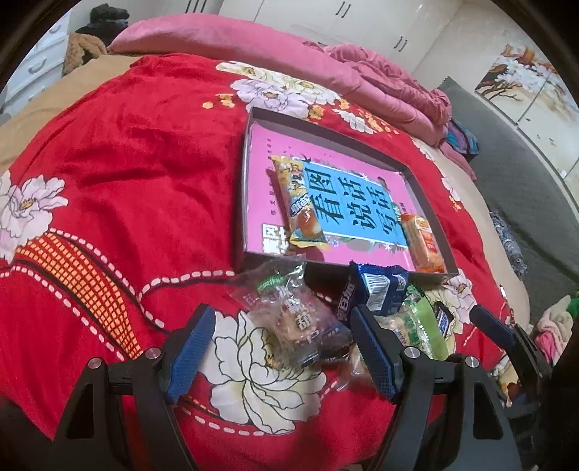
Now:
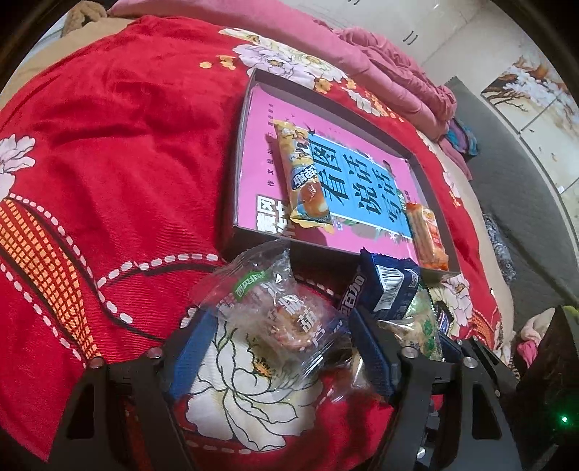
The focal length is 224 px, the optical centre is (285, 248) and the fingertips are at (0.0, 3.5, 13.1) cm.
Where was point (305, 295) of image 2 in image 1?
[308, 302]
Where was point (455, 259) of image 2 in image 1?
[452, 261]
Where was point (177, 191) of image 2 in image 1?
[195, 223]
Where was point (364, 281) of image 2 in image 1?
[354, 287]
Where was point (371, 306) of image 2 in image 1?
[366, 307]
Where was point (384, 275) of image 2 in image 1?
[371, 282]
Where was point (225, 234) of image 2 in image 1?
[238, 256]
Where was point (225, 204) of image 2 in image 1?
[236, 233]
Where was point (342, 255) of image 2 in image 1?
[336, 267]
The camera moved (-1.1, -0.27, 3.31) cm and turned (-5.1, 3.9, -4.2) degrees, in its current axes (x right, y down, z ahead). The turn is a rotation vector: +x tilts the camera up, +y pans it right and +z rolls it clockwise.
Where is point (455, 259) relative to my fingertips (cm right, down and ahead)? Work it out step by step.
Same point in image 1: (452, 261)
Lens distortion: too large to triangulate
Depth by eye ≈ 24.7 cm
Right of the camera ≈ 23.9 cm
Down from the camera ≈ 1.6 cm
From the fingertips = (right, down, depth) - fingertips = (23.9, 1.6, 24.7) - (0.0, 3.5, 13.1) = (23.9, -1.9, 11.6) cm
Between the fingers? no
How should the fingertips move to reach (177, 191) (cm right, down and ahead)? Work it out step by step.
Same point in image 1: (195, 223)
Lens distortion: too large to triangulate
Depth by eye ≈ 12.9 cm
Right of the camera ≈ -7.0 cm
Down from the camera ≈ -3.7 cm
From the fingertips = (right, down, depth) - fingertips = (-7.0, -3.7, 12.9) - (0.0, 3.5, 13.1) = (-7.0, -7.2, -0.2) cm
Between the fingers? no
